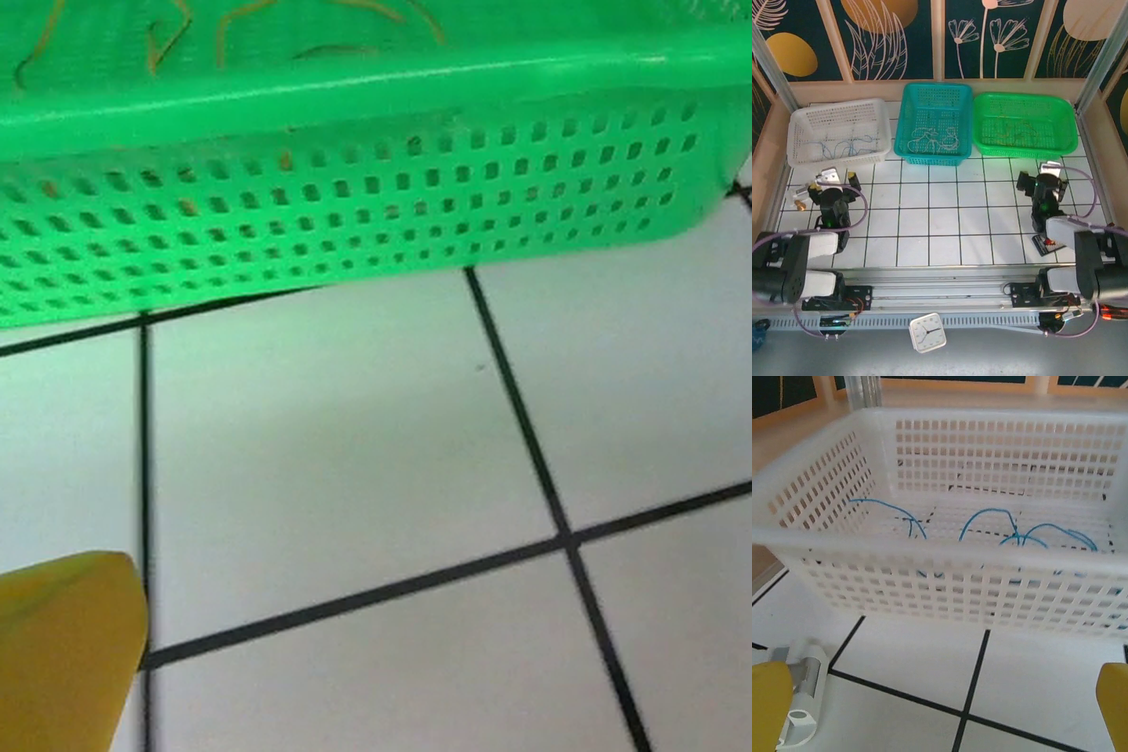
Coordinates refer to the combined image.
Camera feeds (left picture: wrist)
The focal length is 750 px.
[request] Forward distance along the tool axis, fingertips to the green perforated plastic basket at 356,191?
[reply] 105 mm in the pointing direction.
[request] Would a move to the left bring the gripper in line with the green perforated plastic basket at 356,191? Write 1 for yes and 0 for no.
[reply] 1
